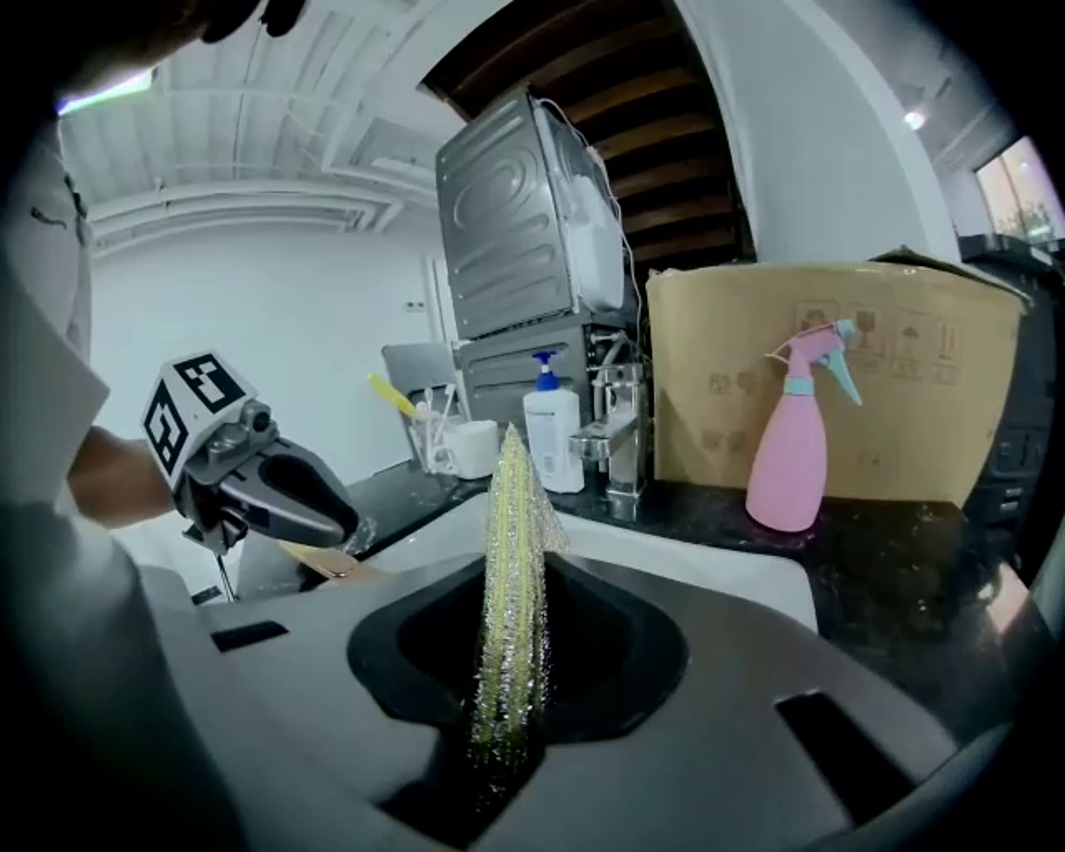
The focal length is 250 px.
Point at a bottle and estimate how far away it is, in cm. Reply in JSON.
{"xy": [553, 410], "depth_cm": 32.5}
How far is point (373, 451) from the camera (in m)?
1.915
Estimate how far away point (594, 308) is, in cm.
64.7
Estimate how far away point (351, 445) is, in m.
1.777
